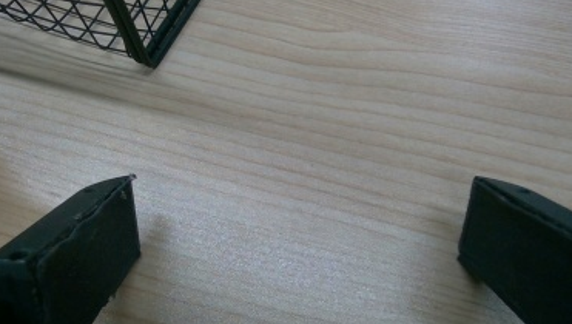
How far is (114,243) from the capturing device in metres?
0.07

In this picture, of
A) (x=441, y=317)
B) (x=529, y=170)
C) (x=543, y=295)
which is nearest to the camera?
(x=543, y=295)

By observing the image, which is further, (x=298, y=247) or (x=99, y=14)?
(x=99, y=14)

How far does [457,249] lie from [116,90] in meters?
0.12

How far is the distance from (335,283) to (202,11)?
0.12 metres

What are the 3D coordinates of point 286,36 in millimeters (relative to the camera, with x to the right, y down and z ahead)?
(0, -50, 135)

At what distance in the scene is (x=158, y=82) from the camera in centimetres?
12.2

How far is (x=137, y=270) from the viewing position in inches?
3.59

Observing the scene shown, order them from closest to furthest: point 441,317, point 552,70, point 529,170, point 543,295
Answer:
1. point 543,295
2. point 441,317
3. point 529,170
4. point 552,70

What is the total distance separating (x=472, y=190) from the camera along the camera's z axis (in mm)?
80

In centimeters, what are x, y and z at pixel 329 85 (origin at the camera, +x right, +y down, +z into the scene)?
(1.6, -2.8, 12.4)

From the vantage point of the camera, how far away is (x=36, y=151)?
4.22 inches

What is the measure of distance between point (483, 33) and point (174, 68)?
0.12 metres

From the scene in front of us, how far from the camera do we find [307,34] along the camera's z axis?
136 millimetres

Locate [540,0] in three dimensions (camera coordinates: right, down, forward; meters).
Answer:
(0.108, -0.069, 0.149)

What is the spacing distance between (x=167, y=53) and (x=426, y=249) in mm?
114

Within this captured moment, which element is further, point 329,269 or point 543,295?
point 329,269

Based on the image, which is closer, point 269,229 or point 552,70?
point 269,229

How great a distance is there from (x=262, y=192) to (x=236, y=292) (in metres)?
0.03

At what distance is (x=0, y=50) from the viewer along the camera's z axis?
0.417 feet

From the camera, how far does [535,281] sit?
2.60 inches

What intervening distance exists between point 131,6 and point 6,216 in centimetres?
9.4

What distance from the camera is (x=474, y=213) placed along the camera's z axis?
0.08 meters
